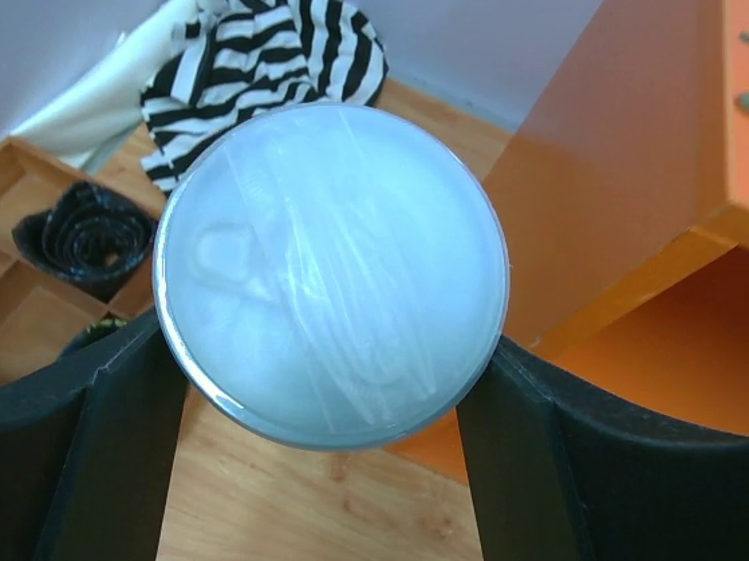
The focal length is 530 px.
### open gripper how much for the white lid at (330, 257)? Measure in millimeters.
73 mm wide.

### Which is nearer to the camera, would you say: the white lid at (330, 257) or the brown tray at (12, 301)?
The white lid is nearer the lens.

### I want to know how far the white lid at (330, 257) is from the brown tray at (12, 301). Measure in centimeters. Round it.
About 40 cm, straight-line.

